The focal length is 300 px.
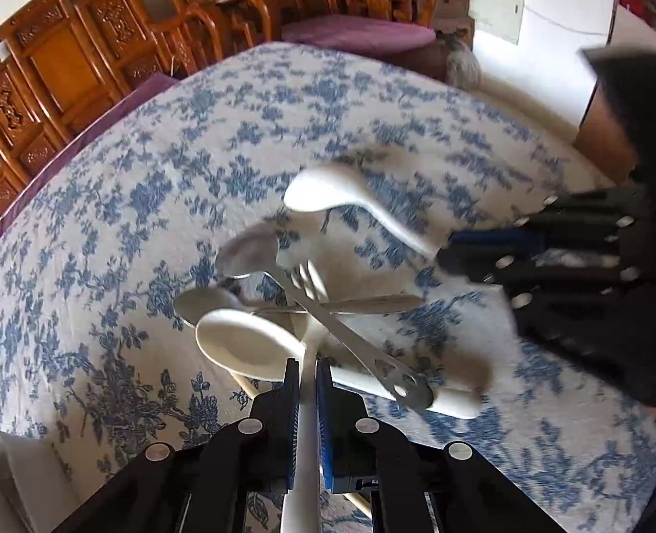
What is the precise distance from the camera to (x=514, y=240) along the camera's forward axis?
0.134 metres

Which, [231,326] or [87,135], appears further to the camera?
[87,135]

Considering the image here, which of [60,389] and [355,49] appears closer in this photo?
[60,389]

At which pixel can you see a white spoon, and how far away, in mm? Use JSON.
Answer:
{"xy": [245, 346], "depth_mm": 149}

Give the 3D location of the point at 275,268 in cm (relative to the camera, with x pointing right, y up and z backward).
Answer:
(-3.2, -0.1, -18.3)

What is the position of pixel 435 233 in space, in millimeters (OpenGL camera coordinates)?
(72, 23, -192)

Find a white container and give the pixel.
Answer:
[7, 472]

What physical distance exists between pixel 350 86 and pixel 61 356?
40.8 centimetres

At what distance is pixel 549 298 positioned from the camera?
0.090 m

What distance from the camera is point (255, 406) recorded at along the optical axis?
0.085 meters

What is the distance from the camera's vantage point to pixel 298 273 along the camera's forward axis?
183mm

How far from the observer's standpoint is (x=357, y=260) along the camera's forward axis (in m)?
0.186

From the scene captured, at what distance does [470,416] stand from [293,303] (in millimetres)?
118

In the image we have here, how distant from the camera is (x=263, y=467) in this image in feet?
0.203

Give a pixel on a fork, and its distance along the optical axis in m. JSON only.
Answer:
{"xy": [308, 273], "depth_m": 0.181}

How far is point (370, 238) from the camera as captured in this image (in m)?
0.194

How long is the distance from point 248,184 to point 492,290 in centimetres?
19.6

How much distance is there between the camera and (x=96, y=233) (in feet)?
0.753

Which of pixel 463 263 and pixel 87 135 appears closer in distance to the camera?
pixel 463 263

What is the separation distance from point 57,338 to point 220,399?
175 mm
